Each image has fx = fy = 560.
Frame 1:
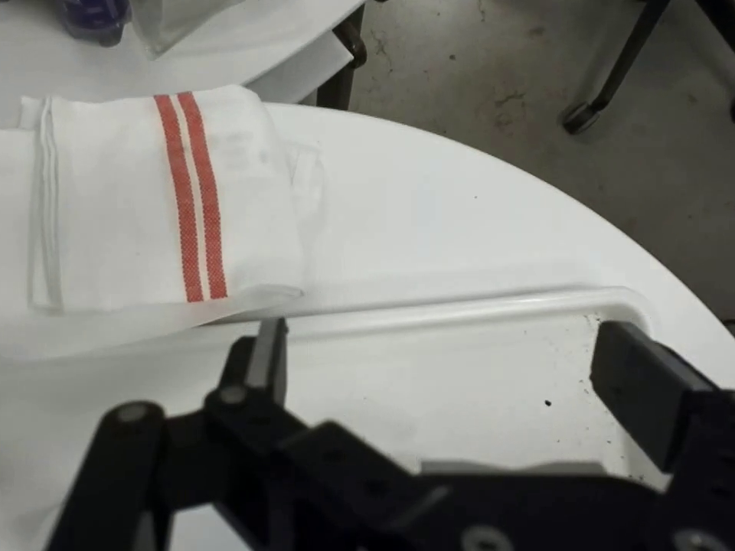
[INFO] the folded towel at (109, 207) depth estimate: 12.4 inches
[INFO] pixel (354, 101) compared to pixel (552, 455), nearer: pixel (552, 455)
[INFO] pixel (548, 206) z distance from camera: 16.9 inches
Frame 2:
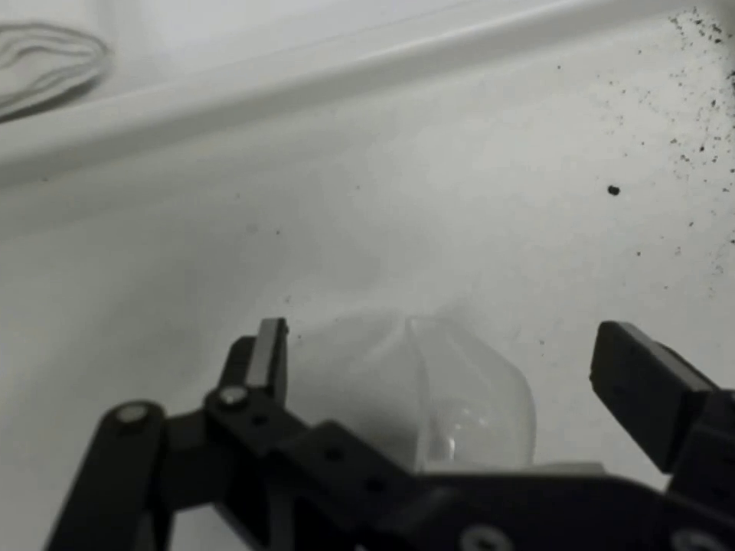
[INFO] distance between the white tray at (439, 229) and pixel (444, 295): 1.0 inches
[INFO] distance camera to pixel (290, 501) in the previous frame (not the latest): 3.7 inches
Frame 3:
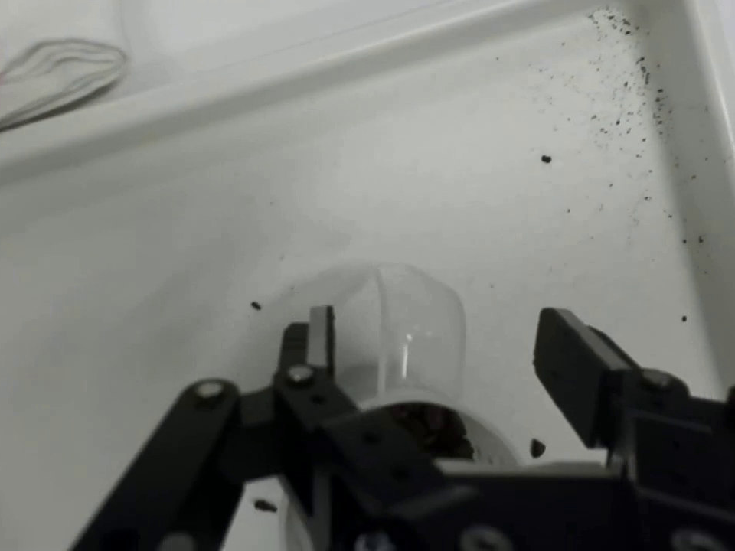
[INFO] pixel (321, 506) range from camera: 4.2 inches
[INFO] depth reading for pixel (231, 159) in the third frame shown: 9.9 inches
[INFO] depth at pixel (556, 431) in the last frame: 10.7 inches
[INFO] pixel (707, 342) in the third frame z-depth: 10.9 inches
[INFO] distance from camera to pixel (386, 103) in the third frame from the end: 51.4 inches
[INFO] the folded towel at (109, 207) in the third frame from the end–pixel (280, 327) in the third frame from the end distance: 8.5 inches
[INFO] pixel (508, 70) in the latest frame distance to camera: 10.4 inches
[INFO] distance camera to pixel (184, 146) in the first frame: 13.4 inches
